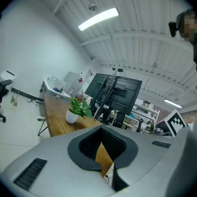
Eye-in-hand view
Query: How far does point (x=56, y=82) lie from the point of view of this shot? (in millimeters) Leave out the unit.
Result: 1047
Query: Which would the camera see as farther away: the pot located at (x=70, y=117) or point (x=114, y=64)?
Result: point (x=114, y=64)
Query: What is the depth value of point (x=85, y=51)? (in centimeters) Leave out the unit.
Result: 211.2
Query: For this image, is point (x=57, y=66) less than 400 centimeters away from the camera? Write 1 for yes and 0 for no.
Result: 1
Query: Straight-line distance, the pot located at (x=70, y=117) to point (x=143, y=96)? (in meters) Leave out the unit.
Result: 4.119
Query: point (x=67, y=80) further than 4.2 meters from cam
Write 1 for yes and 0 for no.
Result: 0
